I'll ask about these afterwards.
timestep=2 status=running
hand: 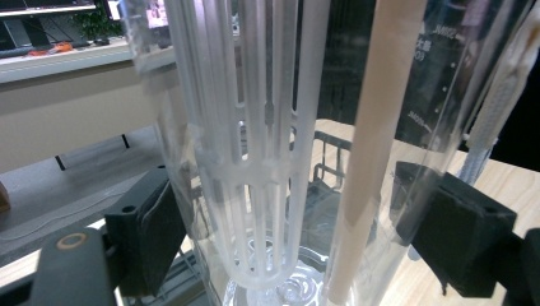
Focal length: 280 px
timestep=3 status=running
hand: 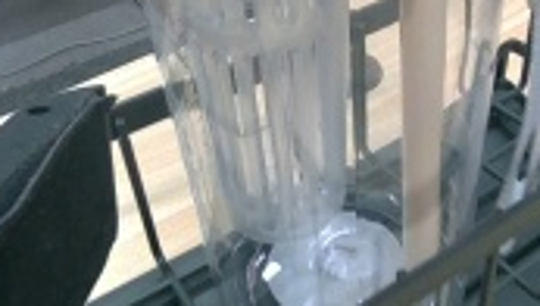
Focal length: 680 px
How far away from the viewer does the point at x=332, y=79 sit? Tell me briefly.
Around 0.12 meters.
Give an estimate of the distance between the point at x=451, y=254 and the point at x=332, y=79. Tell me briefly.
That's roughly 0.05 meters.
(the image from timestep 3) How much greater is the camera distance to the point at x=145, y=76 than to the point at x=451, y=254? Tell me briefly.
Estimated 0.25 meters.
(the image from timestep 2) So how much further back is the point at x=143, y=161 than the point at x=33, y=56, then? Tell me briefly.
Close to 0.67 meters.
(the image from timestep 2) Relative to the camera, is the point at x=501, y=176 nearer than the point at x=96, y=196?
yes
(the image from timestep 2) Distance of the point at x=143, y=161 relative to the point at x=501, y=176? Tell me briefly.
Roughly 1.82 meters.
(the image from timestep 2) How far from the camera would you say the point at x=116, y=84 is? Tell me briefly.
The depth is 1.29 meters.
